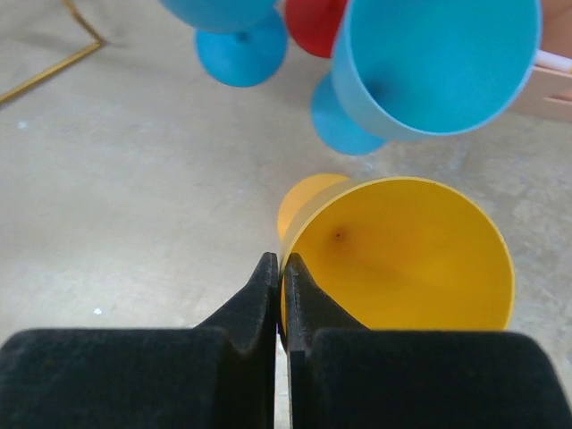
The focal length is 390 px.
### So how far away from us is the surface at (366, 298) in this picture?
17.1 cm

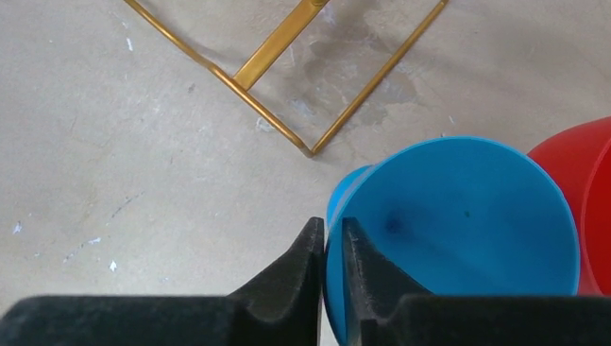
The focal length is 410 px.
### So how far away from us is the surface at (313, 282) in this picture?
10.6 cm

